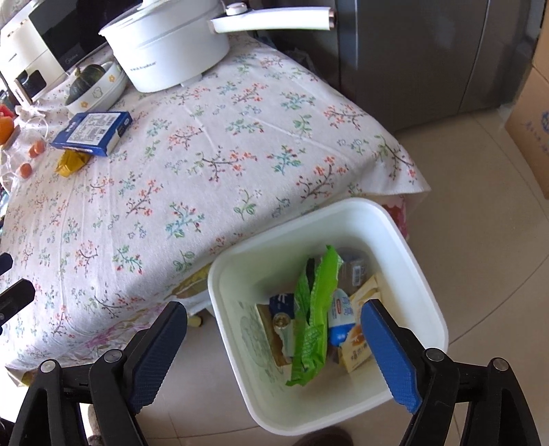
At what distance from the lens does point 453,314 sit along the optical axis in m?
0.408

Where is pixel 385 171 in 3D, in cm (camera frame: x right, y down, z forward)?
(13.0, -7.0, 26.4)

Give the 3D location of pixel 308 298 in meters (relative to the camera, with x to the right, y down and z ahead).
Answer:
(0.045, 0.092, 0.324)

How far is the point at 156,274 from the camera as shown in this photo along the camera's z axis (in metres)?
0.237

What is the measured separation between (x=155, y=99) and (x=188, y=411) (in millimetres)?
667

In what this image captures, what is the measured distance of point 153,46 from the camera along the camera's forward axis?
28.3 cm

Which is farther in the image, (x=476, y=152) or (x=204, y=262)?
(x=476, y=152)

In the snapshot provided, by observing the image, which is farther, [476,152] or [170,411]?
[476,152]

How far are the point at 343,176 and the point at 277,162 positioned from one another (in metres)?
0.074

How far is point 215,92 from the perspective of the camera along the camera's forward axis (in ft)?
1.144

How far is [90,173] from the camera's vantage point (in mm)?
331

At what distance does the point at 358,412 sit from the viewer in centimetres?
18.9

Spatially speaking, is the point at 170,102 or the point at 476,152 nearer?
the point at 170,102

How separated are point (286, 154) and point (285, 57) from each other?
25.4 centimetres

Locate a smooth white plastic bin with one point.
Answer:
(394,251)

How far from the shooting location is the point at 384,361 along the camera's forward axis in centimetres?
8.2

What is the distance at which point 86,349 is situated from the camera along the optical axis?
28.8 cm

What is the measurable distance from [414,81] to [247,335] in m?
0.625

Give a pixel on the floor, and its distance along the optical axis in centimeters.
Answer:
(480,192), 50.2 centimeters
